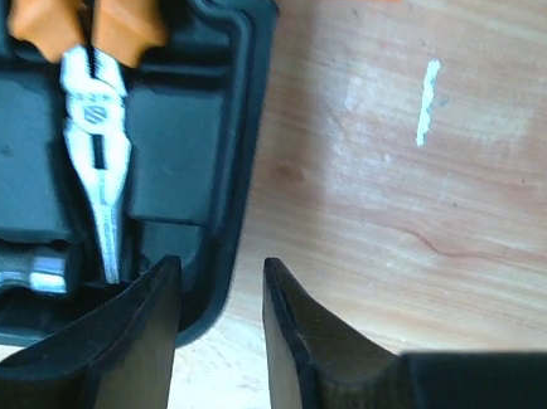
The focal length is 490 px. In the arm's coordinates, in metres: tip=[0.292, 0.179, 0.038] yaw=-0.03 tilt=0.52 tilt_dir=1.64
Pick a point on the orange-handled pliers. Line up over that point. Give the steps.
Orange-handled pliers: pixel (48, 4)
Where the gripper would land: (220, 269)
Gap right in the image ≈ -0.041 m
Gap up in the image ≈ 0.075 m
Image right, in the arm's axes = (cos(yaw), sin(yaw)) = (cos(-0.03), sin(-0.03)) = (1.000, -0.030)
Image up, in the arm's axes = (-sin(yaw), cos(yaw)) = (0.030, 1.000)
Move = gap right * image right + gap up * image up = -0.041 * (1.000, -0.030) + 0.075 * (0.030, 1.000) = (-0.039, 0.076) m
New position = tip + move = (0.292, 0.179) + (-0.039, 0.076) = (0.253, 0.255) m
Distance to move = sqrt((-0.039)^2 + 0.076^2) = 0.085 m
Lined up before the move (within 0.02 m)? 0.085 >= 0.02, so no
